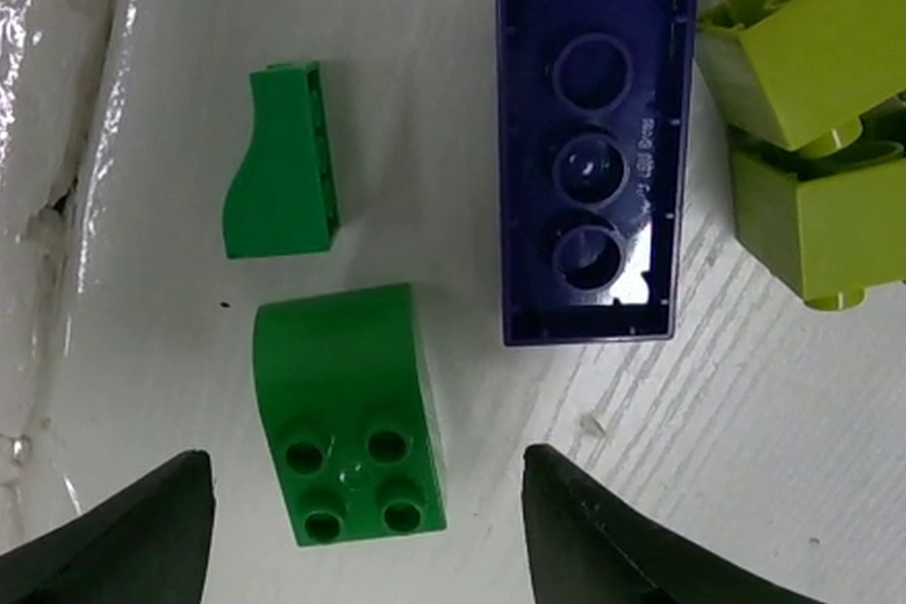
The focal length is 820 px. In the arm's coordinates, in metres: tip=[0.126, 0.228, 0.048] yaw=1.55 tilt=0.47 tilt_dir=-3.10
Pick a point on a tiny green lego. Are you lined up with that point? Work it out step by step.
Tiny green lego: pixel (342, 400)
Going straight down, the gripper lands at: (368, 452)
Gap right in the picture ≈ -0.005 m
Gap up in the picture ≈ 0.009 m
Picture right, in the arm's axes = (cos(yaw), sin(yaw)) = (cos(1.55), sin(1.55)) = (0.021, 1.000)
Picture up, in the arm's axes = (-sin(yaw), cos(yaw)) = (-1.000, 0.021)
Move = gap right × picture right + gap up × picture up = -0.005 × (0.021, 1.000) + 0.009 × (-1.000, 0.021) = (-0.009, -0.005) m
Target = tip + move = (0.126, 0.228) + (-0.009, -0.005) = (0.117, 0.223) m
Distance to move = √((-0.009)² + (-0.005)²) = 0.010 m
Lined up (within 0.02 m)? 0.010 < 0.02, so yes
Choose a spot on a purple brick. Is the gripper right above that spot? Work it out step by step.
Purple brick: pixel (594, 46)
Going straight down, the gripper lands at: (368, 452)
Gap right in the picture ≈ 0.038 m
Gap up in the picture ≈ 0.071 m
Picture right, in the arm's axes = (cos(yaw), sin(yaw)) = (cos(1.55), sin(1.55)) = (0.021, 1.000)
Picture up, in the arm's axes = (-sin(yaw), cos(yaw)) = (-1.000, 0.021)
Move = gap right × picture right + gap up × picture up = 0.038 × (0.021, 1.000) + 0.071 × (-1.000, 0.021) = (-0.070, 0.039) m
Target = tip + move = (0.126, 0.228) + (-0.070, 0.039) = (0.056, 0.267) m
Distance to move = √((-0.070)² + 0.039²) = 0.080 m
Lined up (within 0.02 m)? 0.080 ≥ 0.02, so no
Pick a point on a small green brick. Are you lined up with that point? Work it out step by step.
Small green brick: pixel (869, 19)
Going straight down, the gripper lands at: (368, 452)
Gap right in the picture ≈ 0.071 m
Gap up in the picture ≈ 0.075 m
Picture right, in the arm's axes = (cos(yaw), sin(yaw)) = (cos(1.55), sin(1.55)) = (0.021, 1.000)
Picture up, in the arm's axes = (-sin(yaw), cos(yaw)) = (-1.000, 0.021)
Move = gap right × picture right + gap up × picture up = 0.071 × (0.021, 1.000) + 0.075 × (-1.000, 0.021) = (-0.074, 0.073) m
Target = tip + move = (0.126, 0.228) + (-0.074, 0.073) = (0.052, 0.301) m
Distance to move = √((-0.074)² + 0.073²) = 0.104 m
Lined up (within 0.02 m)? 0.104 ≥ 0.02, so no
